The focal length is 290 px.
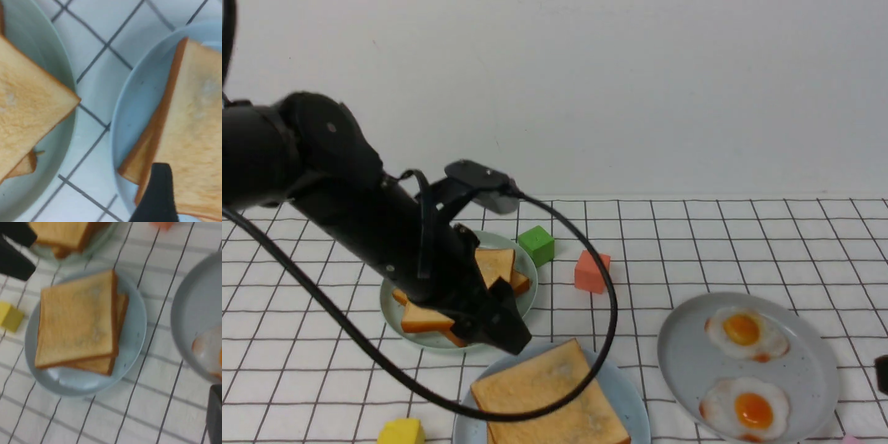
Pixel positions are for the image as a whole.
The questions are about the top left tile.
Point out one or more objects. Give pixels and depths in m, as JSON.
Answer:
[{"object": "sage-green plate", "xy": [40, 48], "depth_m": 0.205}]

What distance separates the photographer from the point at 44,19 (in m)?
0.193

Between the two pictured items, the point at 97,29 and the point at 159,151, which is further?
the point at 97,29

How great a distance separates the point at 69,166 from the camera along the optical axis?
217 mm

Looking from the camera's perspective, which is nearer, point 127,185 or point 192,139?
point 192,139

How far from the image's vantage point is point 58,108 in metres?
0.179

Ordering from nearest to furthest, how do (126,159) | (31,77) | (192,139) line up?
(31,77)
(192,139)
(126,159)

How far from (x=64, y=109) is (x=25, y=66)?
0.033 m

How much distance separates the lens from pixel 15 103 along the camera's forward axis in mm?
174

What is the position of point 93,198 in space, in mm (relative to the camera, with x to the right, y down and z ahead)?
(-13, 66, 222)

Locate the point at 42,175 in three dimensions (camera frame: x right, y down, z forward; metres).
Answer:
(-0.047, 0.044, 0.204)

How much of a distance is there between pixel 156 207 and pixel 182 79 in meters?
0.122

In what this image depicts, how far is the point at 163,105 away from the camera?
21.4 centimetres

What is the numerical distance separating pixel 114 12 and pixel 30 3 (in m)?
0.064

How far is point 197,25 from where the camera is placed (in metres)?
0.219

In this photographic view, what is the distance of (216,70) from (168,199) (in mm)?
132

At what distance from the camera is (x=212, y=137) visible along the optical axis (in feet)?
0.650

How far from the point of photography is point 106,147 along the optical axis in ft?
0.732
